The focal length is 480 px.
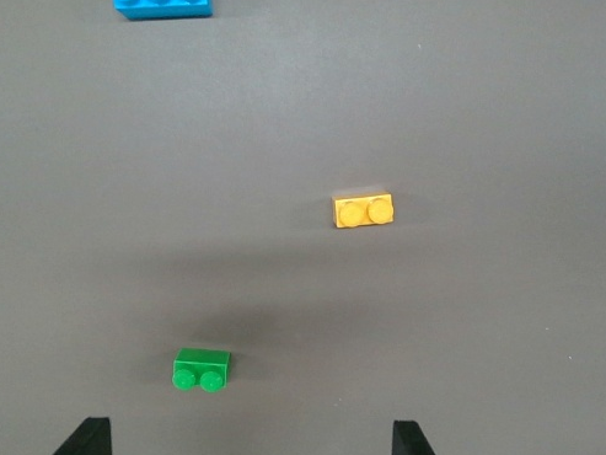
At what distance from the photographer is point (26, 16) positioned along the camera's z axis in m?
0.510

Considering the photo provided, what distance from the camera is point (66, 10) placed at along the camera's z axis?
51.1 centimetres

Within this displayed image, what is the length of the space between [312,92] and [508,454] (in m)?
0.539

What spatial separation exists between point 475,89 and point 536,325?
0.302 meters

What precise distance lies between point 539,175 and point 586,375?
0.275 meters

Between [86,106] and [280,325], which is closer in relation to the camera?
[86,106]

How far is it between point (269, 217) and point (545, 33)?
1.205 ft

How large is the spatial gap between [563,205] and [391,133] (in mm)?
227

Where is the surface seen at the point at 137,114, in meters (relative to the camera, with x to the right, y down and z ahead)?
(-0.187, -0.127, 0.535)

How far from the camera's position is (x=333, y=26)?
20.85 inches

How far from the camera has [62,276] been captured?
0.563m

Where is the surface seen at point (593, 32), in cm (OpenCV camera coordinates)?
(32.0, -21.5, 54.6)

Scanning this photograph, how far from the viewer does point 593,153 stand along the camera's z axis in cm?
57.0

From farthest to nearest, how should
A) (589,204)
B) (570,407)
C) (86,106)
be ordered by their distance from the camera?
(570,407), (589,204), (86,106)

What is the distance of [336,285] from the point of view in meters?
0.583

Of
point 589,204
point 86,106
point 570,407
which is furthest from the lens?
point 570,407

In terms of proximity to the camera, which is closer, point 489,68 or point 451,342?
point 489,68

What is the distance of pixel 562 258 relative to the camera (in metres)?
0.592

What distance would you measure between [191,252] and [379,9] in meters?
0.345

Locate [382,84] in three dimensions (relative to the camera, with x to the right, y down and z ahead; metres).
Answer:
(0.089, -0.160, 0.544)

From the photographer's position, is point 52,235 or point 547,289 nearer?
point 52,235

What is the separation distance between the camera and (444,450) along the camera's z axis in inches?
24.90

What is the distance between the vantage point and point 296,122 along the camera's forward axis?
54.6 centimetres
